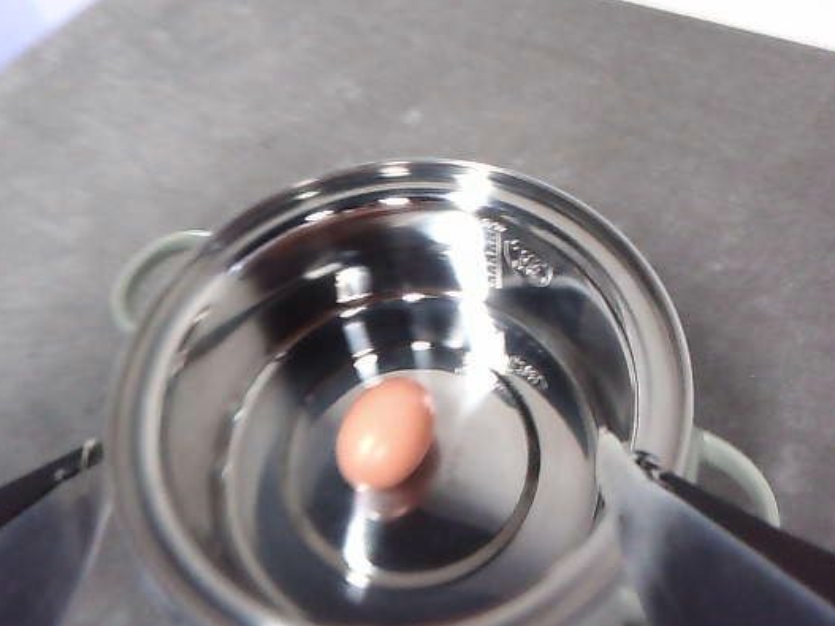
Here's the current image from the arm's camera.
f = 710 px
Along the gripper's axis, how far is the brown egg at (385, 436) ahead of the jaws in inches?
6.9
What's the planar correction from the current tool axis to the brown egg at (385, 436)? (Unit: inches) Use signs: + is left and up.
[-0.5, -3.8]
